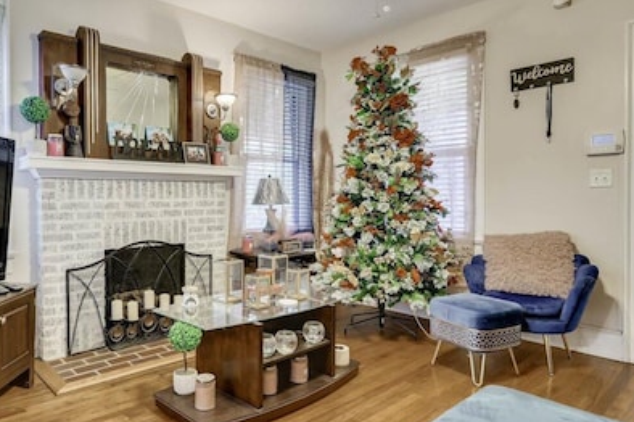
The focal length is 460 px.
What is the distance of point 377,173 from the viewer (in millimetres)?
3795

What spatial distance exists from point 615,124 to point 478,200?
103 cm

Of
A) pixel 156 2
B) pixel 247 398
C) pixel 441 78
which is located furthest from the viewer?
pixel 441 78

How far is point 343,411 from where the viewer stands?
8.08 ft

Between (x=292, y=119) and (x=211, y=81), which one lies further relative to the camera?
(x=292, y=119)

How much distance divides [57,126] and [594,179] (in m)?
3.74

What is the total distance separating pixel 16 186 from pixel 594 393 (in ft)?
12.2

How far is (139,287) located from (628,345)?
11.2ft

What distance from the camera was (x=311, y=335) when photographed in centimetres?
270

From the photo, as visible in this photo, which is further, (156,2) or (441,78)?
(441,78)

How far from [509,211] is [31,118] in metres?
3.56

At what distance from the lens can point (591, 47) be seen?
11.8 feet

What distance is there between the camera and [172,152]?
358 centimetres

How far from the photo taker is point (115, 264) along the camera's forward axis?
3208 mm

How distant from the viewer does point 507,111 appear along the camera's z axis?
12.9ft

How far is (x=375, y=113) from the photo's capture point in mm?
3846

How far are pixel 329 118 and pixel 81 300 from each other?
3162mm

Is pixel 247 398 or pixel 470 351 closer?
pixel 247 398

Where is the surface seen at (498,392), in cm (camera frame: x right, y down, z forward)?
(59, 60, 166)

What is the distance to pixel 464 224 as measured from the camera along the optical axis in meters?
4.14

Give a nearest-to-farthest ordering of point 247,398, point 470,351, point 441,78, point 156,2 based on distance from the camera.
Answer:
point 247,398 < point 470,351 < point 156,2 < point 441,78

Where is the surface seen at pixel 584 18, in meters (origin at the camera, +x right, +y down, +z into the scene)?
(1.84, -1.35, 3.60)

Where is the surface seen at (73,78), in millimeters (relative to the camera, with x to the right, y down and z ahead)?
(-1613, -879, 2857)
